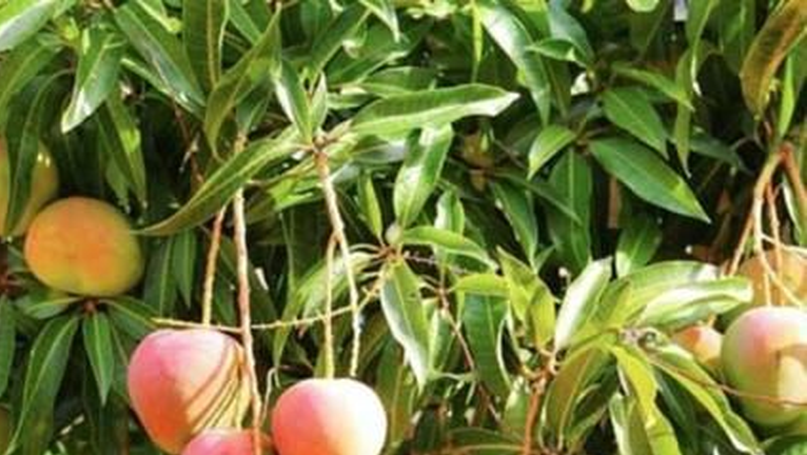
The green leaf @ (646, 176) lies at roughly two hundred fifty-four centimetres from the camera.
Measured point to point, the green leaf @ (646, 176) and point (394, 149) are twenty-four centimetres apart.
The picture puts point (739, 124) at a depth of two hundred sixty-four centimetres.
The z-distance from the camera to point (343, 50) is two hundred forty-eight centimetres.
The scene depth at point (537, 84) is two hundred fifty-two centimetres.
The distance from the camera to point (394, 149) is two hundred forty-one centimetres.
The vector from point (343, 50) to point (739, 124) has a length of thirty-six centimetres.
